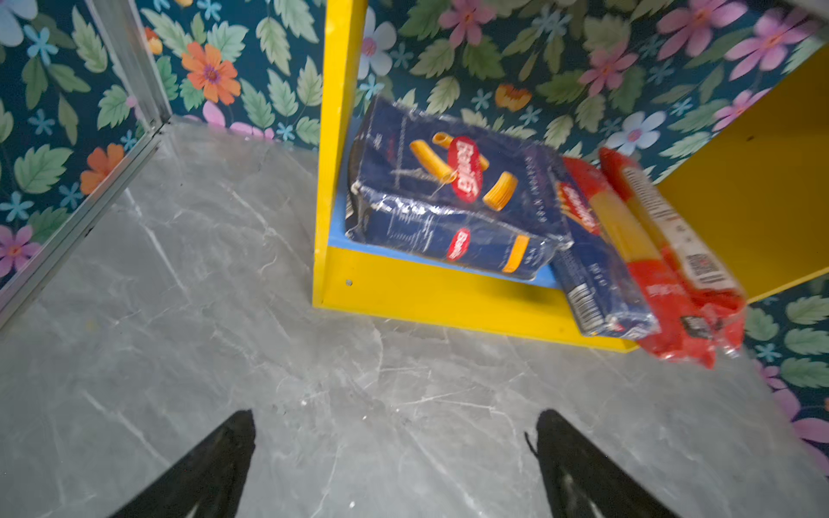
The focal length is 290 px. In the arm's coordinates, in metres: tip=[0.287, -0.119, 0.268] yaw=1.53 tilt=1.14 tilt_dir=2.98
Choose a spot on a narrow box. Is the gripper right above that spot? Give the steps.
Narrow box: pixel (592, 269)
Going straight down, the gripper lands at: (327, 480)
Gap right in the picture: about 0.221 m
Gap up in the picture: about 0.150 m
Picture right, in the arm's axes = (cos(yaw), sin(yaw)) = (cos(1.53), sin(1.53)) = (0.041, 0.999)
Picture up, in the arm's axes = (-sin(yaw), cos(yaw)) = (-0.999, 0.041)
Move = gap right * picture right + gap up * picture up = 0.221 * (0.041, 0.999) + 0.150 * (-0.999, 0.041) = (-0.141, 0.227) m
Goal = tip + move = (0.287, -0.119) + (-0.141, 0.227) = (0.146, 0.108) m
Distance to move = sqrt((-0.141)^2 + 0.227^2) = 0.267 m
Lined up (within 0.02 m)? 0.267 >= 0.02, so no
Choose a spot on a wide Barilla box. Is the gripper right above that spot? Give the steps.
Wide Barilla box: pixel (452, 179)
Going straight down, the gripper lands at: (327, 480)
Gap right in the picture: about 0.068 m
Gap up in the picture: about 0.201 m
Picture right, in the arm's axes = (cos(yaw), sin(yaw)) = (cos(1.53), sin(1.53)) = (0.041, 0.999)
Picture up, in the arm's axes = (-sin(yaw), cos(yaw)) = (-0.999, 0.041)
Move = gap right * picture right + gap up * picture up = 0.068 * (0.041, 0.999) + 0.201 * (-0.999, 0.041) = (-0.198, 0.076) m
Goal = tip + move = (0.287, -0.119) + (-0.198, 0.076) = (0.089, -0.043) m
Distance to move = sqrt((-0.198)^2 + 0.076^2) = 0.212 m
Lined up (within 0.02 m)? 0.212 >= 0.02, so no
